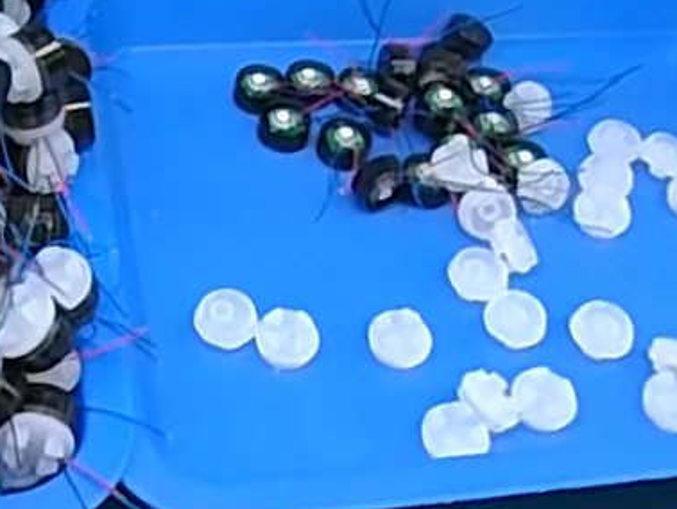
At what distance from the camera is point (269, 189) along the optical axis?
43.9 centimetres

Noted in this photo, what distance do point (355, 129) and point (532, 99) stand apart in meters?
0.077

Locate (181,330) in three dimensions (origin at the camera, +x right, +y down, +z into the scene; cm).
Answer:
(-5.4, 2.6, 39.2)

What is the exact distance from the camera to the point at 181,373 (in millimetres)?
377

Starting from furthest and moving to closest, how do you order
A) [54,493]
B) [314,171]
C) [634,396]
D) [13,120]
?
[314,171], [634,396], [13,120], [54,493]

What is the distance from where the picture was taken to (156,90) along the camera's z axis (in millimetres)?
460

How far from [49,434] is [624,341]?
0.204m

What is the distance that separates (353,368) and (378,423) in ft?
0.077

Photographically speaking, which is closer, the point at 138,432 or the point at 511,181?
the point at 138,432

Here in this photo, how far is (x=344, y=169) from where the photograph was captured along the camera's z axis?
1.465 feet

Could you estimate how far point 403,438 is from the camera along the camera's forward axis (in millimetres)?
379

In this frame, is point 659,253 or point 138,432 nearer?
point 138,432

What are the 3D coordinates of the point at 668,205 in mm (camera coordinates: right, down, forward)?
(130, -21, 470)

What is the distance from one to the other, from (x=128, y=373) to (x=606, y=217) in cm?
20.4

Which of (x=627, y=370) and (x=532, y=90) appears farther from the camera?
(x=532, y=90)

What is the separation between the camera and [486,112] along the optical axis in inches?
18.62

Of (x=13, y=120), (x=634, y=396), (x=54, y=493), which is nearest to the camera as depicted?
(x=54, y=493)

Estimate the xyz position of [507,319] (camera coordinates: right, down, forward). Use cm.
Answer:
(5.8, 2.2, 41.3)

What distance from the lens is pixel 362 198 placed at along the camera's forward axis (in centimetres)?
43.7

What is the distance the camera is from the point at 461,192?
437mm

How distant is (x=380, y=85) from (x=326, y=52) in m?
0.028

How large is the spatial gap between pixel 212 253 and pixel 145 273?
2.6 centimetres

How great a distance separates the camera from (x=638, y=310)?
42.7 centimetres
